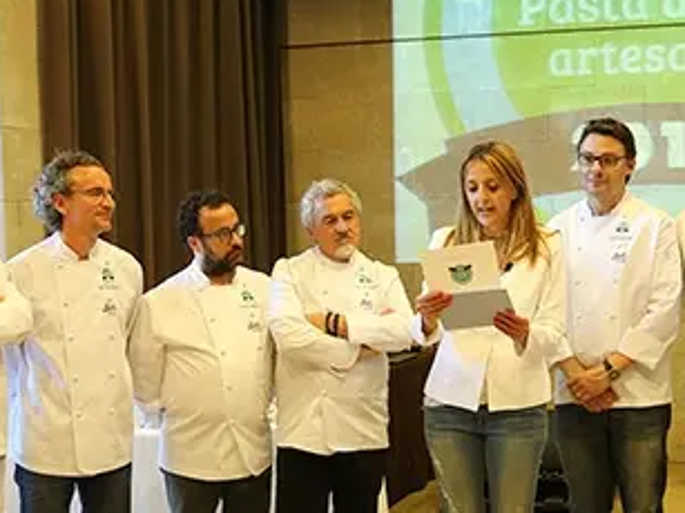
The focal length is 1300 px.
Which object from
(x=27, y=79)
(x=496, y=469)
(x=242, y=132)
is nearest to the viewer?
(x=496, y=469)

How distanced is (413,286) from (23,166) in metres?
2.50

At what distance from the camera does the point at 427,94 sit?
6933 millimetres

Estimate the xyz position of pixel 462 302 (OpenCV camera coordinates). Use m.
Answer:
(0.29, 0.11, 3.15)

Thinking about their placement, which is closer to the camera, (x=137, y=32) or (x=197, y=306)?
(x=197, y=306)

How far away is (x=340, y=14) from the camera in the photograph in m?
7.07

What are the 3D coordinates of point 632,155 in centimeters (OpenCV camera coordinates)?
(78, -27, 345)

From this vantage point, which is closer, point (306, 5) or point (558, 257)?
point (558, 257)

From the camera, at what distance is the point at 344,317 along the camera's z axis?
11.2 ft

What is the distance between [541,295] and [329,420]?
644mm

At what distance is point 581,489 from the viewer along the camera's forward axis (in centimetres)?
344

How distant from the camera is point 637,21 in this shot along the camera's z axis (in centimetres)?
652

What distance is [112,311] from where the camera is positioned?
3480 mm

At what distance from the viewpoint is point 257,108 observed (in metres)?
6.89

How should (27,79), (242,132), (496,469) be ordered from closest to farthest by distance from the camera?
(496,469)
(27,79)
(242,132)

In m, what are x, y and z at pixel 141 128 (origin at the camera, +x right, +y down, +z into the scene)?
(-0.88, -0.57, 5.85)

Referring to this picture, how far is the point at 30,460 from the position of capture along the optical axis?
3404mm

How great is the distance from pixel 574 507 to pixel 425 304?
2.47 feet

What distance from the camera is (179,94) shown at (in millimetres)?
6213

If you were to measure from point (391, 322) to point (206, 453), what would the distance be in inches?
23.9

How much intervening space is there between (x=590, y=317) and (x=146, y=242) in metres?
2.87

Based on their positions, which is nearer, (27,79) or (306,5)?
(27,79)

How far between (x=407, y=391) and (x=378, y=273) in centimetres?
259
